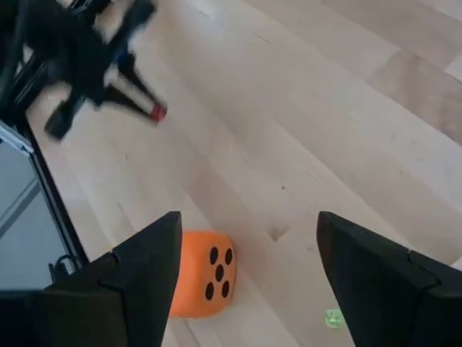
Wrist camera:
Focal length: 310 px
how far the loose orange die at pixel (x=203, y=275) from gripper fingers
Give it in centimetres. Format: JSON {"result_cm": 19}
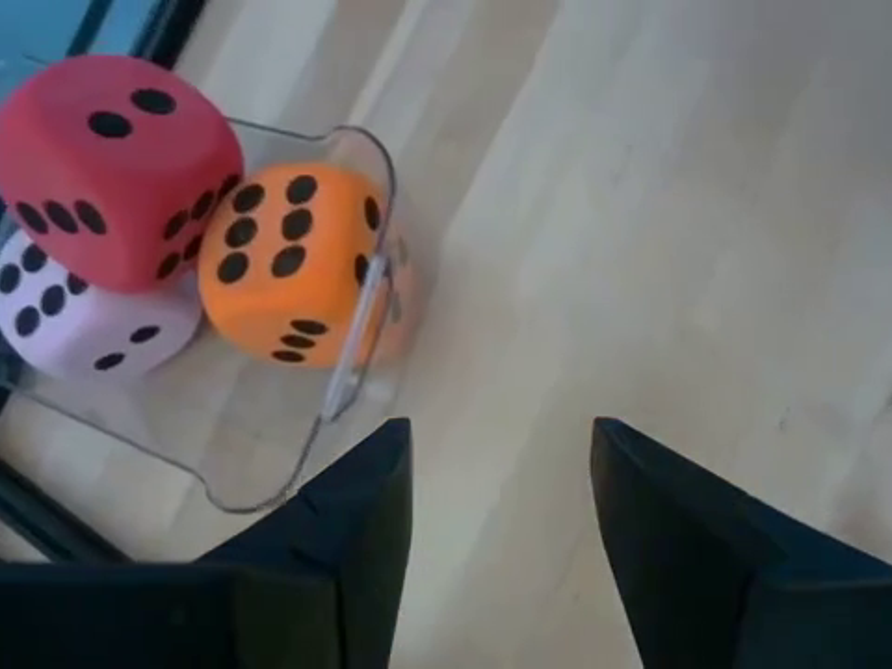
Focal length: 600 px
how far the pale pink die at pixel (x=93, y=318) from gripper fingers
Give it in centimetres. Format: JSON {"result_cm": 30}
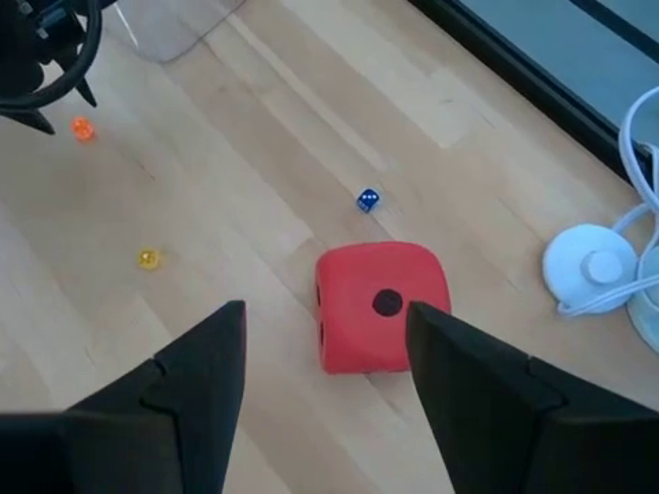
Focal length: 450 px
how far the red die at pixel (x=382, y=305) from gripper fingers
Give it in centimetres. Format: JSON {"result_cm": 17}
